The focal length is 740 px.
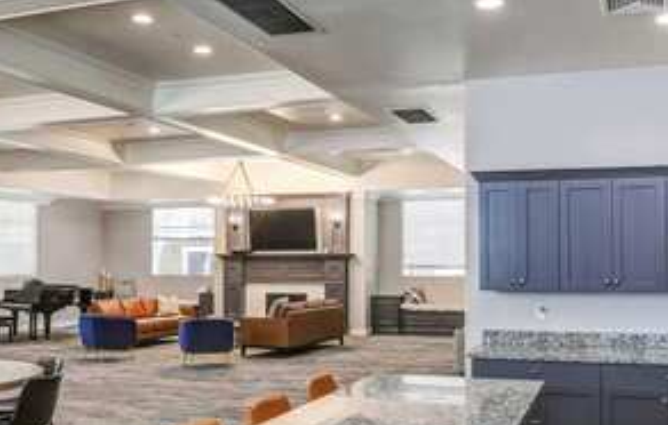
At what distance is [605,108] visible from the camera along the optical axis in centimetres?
547

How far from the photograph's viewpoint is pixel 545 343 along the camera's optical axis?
17.9ft

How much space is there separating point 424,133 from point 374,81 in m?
2.94

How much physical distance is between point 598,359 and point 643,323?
702mm

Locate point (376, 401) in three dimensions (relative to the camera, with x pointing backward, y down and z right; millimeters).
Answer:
(-3229, 849, 196)

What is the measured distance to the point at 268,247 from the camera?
15433mm

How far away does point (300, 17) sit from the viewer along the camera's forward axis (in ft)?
14.5

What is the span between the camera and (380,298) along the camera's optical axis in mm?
15091

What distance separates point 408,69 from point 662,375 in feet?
9.26

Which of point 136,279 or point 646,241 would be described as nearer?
point 646,241

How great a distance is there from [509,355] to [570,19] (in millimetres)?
2290

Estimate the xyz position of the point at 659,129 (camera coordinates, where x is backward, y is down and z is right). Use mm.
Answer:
(-5338, -614, 2427)

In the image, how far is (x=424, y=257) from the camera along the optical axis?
50.3 ft

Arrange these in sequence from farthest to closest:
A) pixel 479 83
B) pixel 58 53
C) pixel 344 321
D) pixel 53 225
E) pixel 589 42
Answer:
1. pixel 53 225
2. pixel 344 321
3. pixel 58 53
4. pixel 479 83
5. pixel 589 42

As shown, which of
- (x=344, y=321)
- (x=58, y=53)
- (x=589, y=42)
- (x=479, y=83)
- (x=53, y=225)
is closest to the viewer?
(x=589, y=42)

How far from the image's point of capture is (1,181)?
13.2 metres

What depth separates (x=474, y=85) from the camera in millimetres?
5860

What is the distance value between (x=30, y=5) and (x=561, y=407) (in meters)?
4.32

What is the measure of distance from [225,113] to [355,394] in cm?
520

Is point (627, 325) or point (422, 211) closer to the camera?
point (627, 325)

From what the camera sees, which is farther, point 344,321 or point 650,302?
point 344,321

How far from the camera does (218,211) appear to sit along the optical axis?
634 inches

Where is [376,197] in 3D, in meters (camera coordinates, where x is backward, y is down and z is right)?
(-15.40, -0.28, 0.93)
